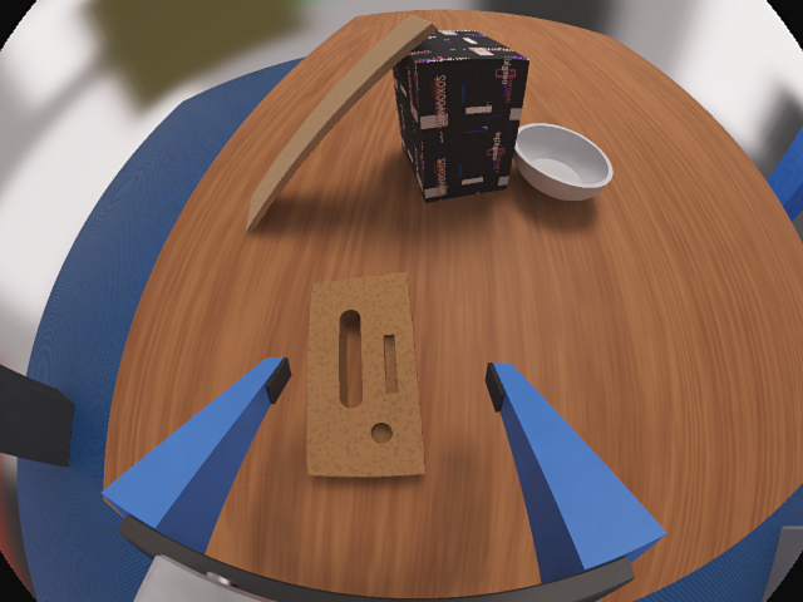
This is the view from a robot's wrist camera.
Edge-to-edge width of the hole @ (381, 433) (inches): 0.4
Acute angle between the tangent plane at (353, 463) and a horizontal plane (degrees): 0
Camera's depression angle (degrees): 63
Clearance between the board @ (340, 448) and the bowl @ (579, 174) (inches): 4.7
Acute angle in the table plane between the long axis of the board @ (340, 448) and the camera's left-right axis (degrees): 86
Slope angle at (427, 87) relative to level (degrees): 90
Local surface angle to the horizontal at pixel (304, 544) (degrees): 0
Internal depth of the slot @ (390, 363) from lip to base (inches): 0.2
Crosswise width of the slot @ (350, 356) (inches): 0.5
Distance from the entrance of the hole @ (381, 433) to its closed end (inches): 0.3
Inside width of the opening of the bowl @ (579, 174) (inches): 3.1
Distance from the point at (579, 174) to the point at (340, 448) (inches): 10.8
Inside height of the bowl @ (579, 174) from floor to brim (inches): 1.1
